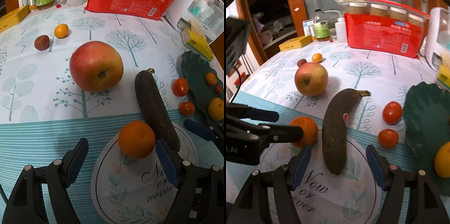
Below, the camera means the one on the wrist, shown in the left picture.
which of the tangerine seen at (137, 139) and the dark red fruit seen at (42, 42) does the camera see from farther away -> dark red fruit
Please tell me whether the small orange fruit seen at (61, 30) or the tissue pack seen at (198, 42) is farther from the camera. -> tissue pack
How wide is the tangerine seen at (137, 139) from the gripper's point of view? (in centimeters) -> 4.4
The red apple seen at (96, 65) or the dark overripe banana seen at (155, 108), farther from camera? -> dark overripe banana
